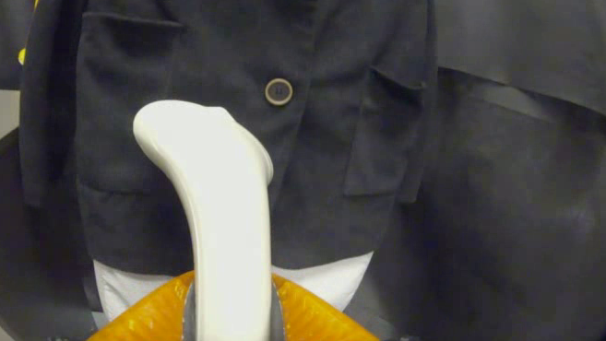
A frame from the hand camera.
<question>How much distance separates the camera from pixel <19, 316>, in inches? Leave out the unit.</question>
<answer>6.5</answer>
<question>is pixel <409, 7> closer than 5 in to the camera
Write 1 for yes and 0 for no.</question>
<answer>0</answer>
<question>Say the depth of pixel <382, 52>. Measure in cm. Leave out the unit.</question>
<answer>27.1</answer>
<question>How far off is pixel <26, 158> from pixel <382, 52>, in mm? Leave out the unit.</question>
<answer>367</answer>
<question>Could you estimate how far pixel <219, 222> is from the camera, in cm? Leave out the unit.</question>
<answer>11.5</answer>
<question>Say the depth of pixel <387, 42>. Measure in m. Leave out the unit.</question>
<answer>0.271</answer>
